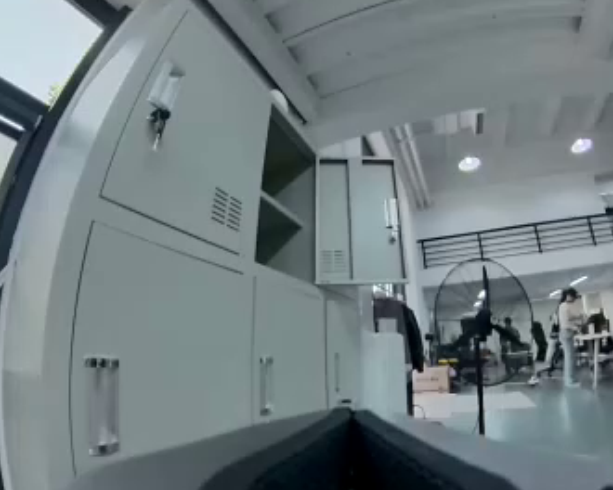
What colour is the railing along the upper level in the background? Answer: Black
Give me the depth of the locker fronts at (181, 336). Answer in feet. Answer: 1.2 feet.
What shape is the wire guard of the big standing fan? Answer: The fan's guard is round.
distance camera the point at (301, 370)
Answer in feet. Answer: 2.0 feet.
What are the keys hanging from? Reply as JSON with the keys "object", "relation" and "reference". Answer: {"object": "keys", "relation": "hanging from", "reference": "lock on the upper left cabinet door"}
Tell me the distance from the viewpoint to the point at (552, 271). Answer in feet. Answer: 14.5 feet.
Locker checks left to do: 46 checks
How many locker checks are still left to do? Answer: There are 46 locker checks left to do.
